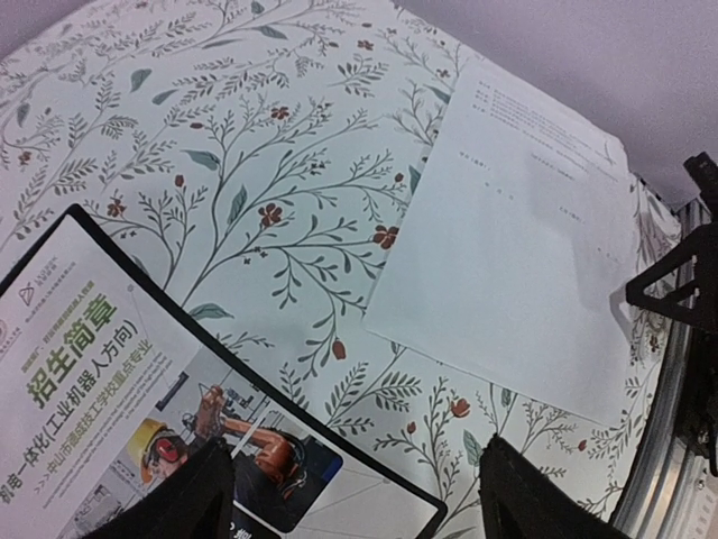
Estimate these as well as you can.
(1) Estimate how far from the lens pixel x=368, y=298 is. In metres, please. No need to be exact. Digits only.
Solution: 0.22
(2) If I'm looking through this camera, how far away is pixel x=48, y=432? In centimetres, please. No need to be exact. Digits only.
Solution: 15
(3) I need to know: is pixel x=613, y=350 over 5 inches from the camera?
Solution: Yes
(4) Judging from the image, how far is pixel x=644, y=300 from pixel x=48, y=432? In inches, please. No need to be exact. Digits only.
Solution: 15
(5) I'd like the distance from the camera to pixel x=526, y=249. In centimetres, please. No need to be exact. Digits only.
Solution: 26
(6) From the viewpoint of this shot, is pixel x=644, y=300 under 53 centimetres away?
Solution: Yes
